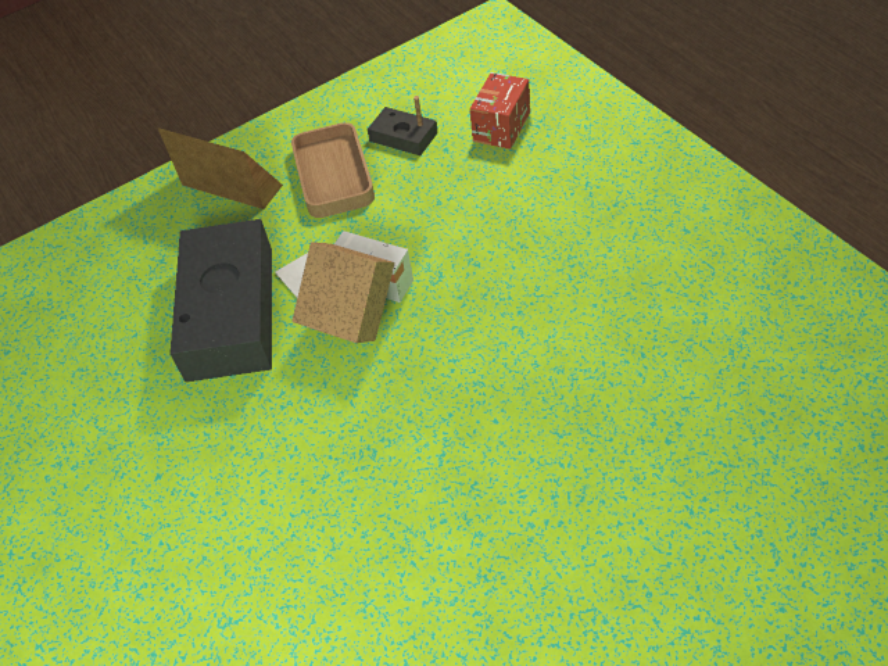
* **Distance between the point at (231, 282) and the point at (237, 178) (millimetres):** 164 mm
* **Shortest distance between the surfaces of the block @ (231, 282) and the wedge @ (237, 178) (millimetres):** 67 mm
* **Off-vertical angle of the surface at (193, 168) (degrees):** 0 deg
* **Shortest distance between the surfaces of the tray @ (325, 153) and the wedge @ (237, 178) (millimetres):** 22 mm
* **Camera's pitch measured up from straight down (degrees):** 38 deg
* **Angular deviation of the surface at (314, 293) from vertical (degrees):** 48 deg
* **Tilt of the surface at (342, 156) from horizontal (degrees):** 0 deg
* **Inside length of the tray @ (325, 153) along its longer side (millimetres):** 127 mm
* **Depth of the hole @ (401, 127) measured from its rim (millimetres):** 8 mm
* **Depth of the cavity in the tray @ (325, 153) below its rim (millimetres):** 17 mm
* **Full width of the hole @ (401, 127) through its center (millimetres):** 21 mm
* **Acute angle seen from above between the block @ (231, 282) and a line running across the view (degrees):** 84 deg
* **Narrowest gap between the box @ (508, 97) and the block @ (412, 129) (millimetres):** 48 mm
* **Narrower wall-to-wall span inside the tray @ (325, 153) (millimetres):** 74 mm
